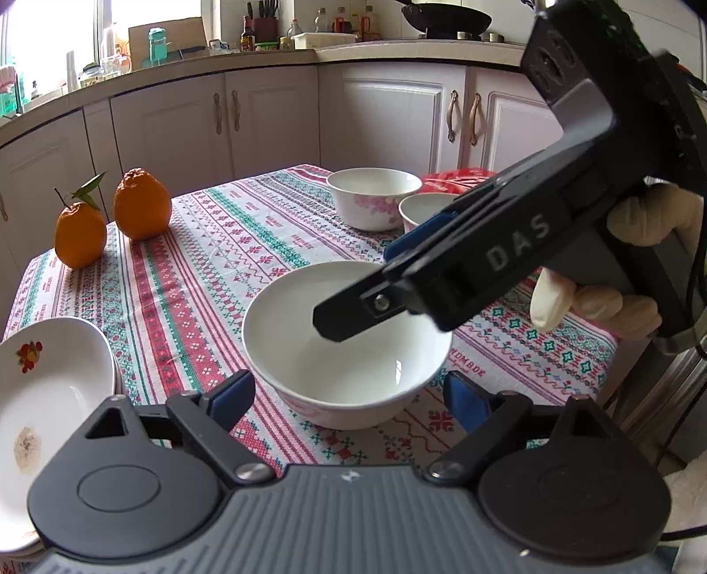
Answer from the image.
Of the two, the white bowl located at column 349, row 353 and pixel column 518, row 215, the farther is the white bowl located at column 349, row 353.
